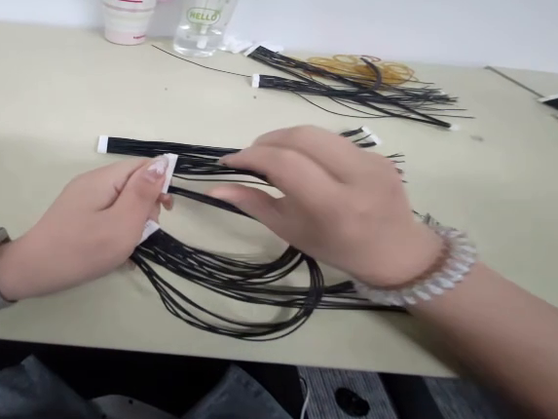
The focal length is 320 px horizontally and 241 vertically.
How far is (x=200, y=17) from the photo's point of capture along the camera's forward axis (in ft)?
1.313

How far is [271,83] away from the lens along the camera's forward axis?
0.463 meters

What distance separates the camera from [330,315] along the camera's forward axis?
26.9 cm

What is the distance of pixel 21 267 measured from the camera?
13.3cm

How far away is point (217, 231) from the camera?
0.266 metres

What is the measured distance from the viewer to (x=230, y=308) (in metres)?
0.237

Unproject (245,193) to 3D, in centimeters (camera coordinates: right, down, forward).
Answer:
(-1.8, -1.1, 19.5)

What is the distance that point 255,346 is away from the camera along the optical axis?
248 millimetres

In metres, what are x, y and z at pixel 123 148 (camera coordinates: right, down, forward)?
(-0.139, -0.074, 0.279)

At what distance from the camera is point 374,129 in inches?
17.92

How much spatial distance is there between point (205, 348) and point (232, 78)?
42.6cm

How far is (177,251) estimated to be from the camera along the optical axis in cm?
19.5

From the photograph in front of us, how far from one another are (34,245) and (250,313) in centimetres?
15.4

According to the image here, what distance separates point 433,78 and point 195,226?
59.3 cm

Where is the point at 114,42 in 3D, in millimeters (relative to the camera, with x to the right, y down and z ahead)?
(-241, -359, 421)
